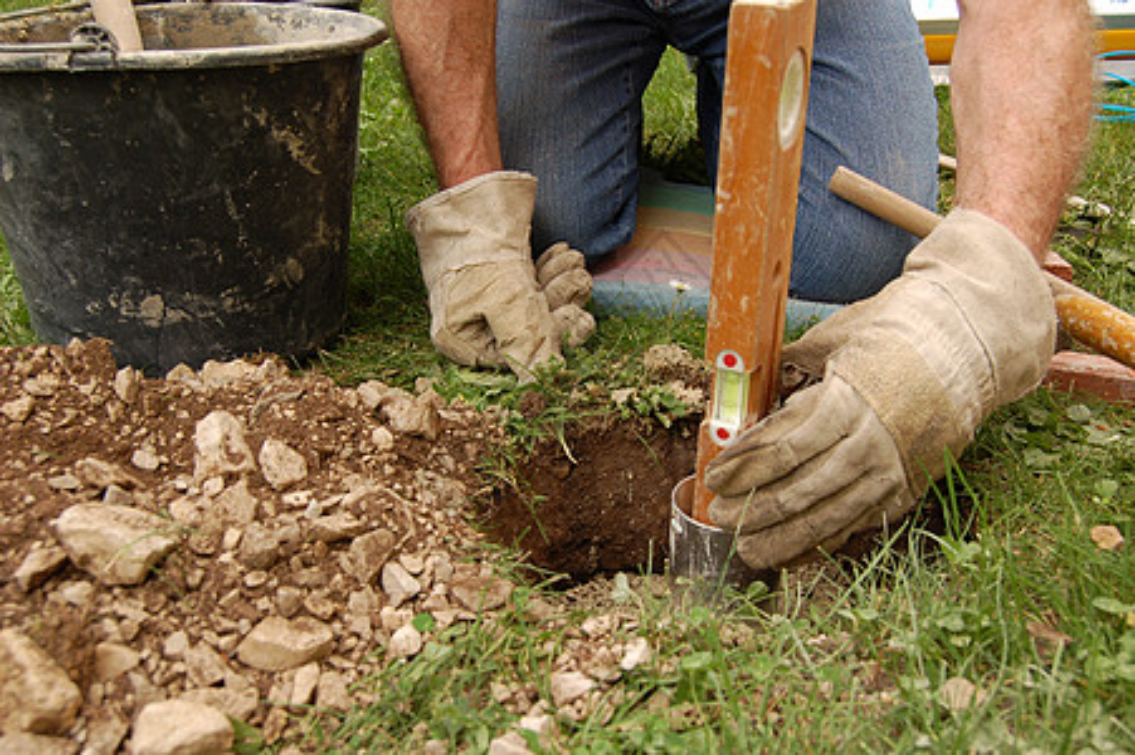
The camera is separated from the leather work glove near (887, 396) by 769 millimeters.
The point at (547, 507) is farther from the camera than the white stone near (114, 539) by 218 millimeters.
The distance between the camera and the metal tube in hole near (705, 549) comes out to 819 millimeters.
